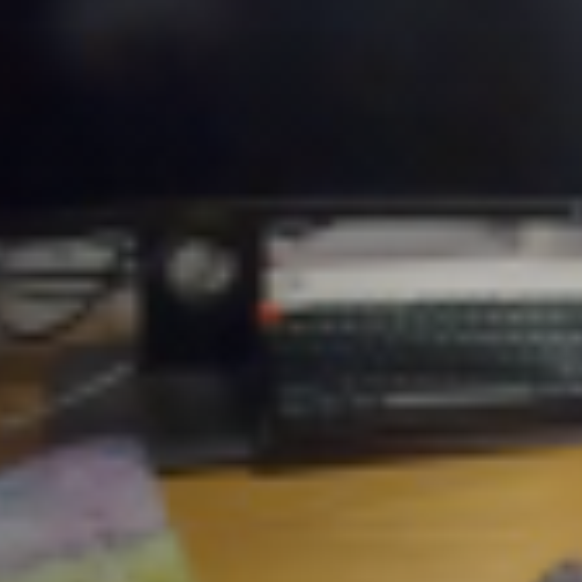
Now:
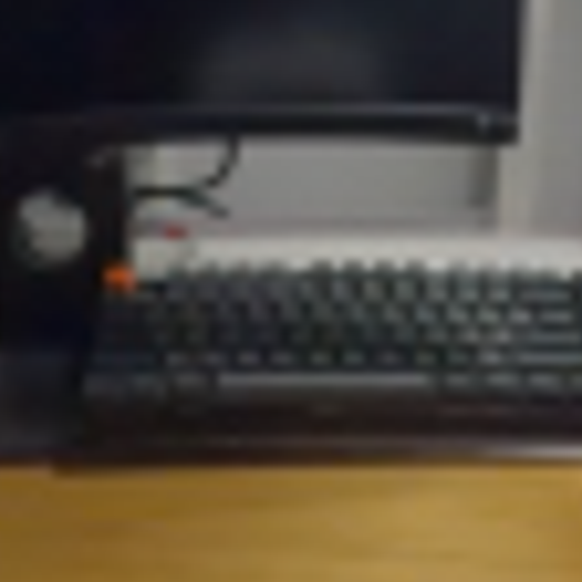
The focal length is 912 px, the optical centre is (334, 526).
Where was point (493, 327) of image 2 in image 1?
[561, 346]
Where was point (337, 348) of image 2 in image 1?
[460, 369]
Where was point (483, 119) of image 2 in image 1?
[576, 207]
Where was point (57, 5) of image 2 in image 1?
[274, 109]
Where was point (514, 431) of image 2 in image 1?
out of view
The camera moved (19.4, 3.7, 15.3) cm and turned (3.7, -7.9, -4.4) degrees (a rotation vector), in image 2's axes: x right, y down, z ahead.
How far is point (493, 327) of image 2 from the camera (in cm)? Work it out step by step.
Match in image 1: (561, 346)
Lens distortion: too large to triangulate
Depth by eye ≈ 53.0 cm
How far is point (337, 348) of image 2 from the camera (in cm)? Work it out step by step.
Match in image 1: (460, 369)
Lens distortion: small
Corrected for the turn = (460, 369) rotated by (-3.7, 7.9, 4.4) degrees = (600, 441)
Shift in x = 600 − 337 = 263 px
Pixels from centre = 600 − 334 = 266 px
Depth = (focal length × move right − pixels from centre × move ahead) / shift = (912 × 19.4 − 266 × 15.3) / 263 = (17692.8 − 4069.8) / 263 = 13623 / 263 = 51.8 cm
